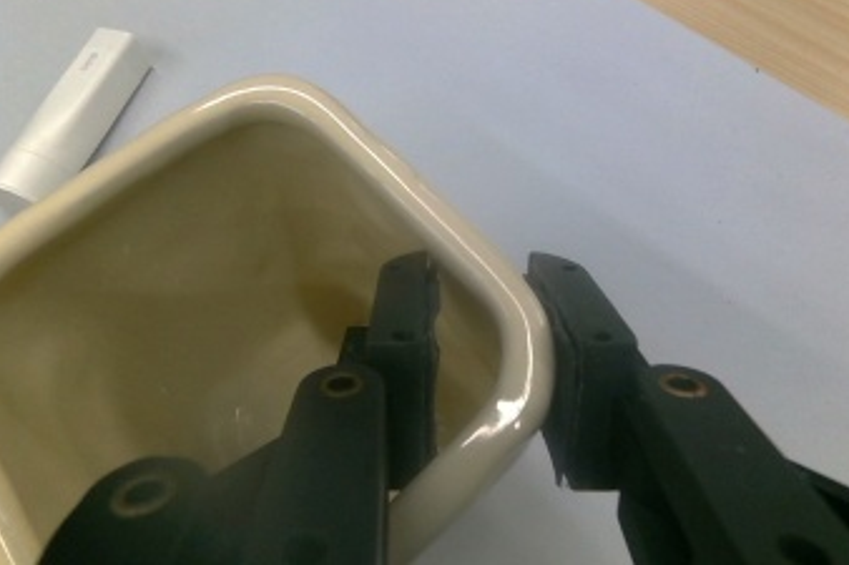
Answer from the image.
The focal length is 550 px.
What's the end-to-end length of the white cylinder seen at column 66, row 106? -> 9.0 cm
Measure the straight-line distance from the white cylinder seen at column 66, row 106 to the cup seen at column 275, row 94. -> 16.3 cm
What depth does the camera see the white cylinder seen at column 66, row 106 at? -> 21.7 cm
